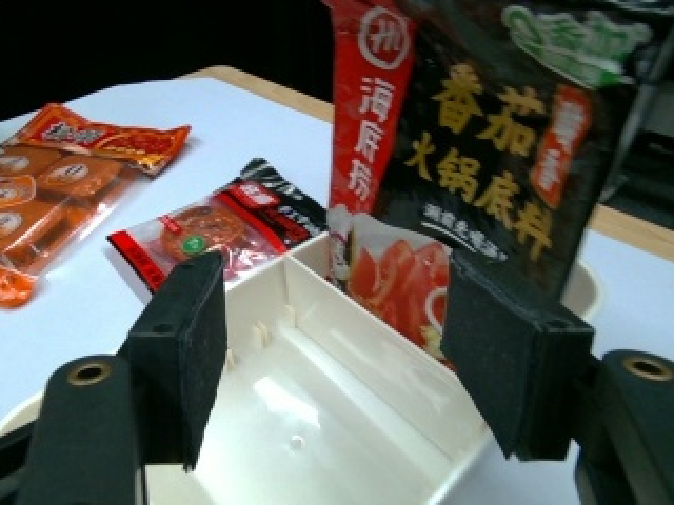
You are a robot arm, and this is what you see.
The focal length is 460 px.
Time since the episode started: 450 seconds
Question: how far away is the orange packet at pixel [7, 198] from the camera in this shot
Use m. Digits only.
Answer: 0.350

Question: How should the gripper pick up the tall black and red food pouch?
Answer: Grip it gently but firmly across its sides, so it doesn't slip or burst.

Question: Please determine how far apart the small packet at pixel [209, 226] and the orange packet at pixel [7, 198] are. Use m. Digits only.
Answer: 0.179

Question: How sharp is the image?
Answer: Slightly soft and grainy.

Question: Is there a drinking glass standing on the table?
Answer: No, there is no drinking glass on the table.

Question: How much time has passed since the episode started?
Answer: 450 seconds have passed since the episode started.

